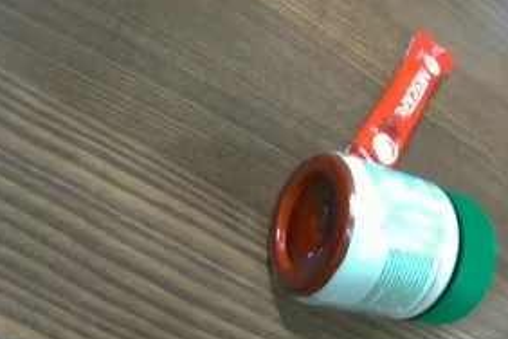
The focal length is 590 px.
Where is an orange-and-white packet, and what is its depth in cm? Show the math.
Position in the image: (390, 127)
Edge pixels: (384, 93), (421, 115)
Apparent size = sqrt((421 - 384)**2 + (115 - 93)**2) = 43 px
True size ~ 2.6 cm
Distance from the camera = focal length * true size / apparent size = 590 * 2.6 / 43 = 35.7 cm
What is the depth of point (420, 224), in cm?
24.1
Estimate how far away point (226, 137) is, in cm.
28.3
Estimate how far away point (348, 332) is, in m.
0.287
